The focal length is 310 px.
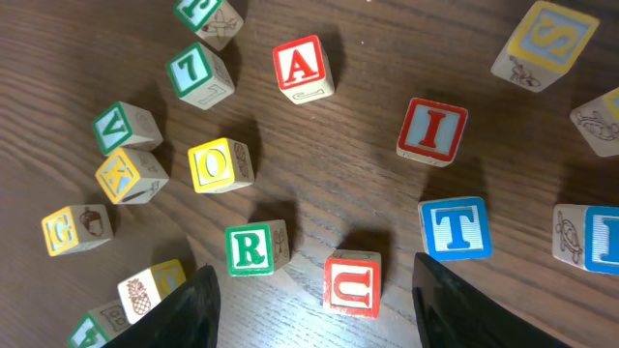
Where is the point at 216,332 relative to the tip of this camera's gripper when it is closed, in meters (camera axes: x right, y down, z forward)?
(-0.027, 0.013, -0.002)

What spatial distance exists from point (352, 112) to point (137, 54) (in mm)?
189

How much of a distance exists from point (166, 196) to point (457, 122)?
20.8 centimetres

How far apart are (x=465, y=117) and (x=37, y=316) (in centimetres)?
36.7

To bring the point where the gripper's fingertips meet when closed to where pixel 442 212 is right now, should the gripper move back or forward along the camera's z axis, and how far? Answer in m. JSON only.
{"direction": "forward", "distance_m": 0.066}

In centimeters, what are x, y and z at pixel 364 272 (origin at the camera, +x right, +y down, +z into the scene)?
(3.1, 5.4, 17.0)

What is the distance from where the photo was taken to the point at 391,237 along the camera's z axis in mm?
195

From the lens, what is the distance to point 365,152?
20.3cm

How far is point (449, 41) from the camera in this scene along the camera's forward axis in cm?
19.4

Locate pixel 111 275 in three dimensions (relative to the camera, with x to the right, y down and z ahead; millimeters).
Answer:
(-157, 84, 251)

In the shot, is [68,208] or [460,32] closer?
[460,32]

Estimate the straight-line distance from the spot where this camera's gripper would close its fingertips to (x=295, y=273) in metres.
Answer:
0.12

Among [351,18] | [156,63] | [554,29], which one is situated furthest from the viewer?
[156,63]

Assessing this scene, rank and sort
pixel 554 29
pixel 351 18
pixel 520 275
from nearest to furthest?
pixel 554 29
pixel 520 275
pixel 351 18

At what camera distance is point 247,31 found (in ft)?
0.77

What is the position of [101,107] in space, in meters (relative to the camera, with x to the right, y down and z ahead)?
(-0.176, -0.055, 0.267)

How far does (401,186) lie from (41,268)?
0.31 meters

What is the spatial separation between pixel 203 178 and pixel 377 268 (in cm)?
11.9

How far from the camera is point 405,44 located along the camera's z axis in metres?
0.20

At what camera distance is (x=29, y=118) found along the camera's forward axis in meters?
0.29

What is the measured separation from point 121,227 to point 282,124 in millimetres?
157

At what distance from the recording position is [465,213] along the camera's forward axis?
6.21 inches

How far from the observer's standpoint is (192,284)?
8.0cm

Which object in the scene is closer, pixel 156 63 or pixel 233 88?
pixel 233 88

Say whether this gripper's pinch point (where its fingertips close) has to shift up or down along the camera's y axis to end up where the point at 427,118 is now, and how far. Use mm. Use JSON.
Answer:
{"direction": "up", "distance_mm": 64}

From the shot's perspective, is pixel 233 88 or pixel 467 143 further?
pixel 233 88

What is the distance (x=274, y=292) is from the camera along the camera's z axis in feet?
0.70
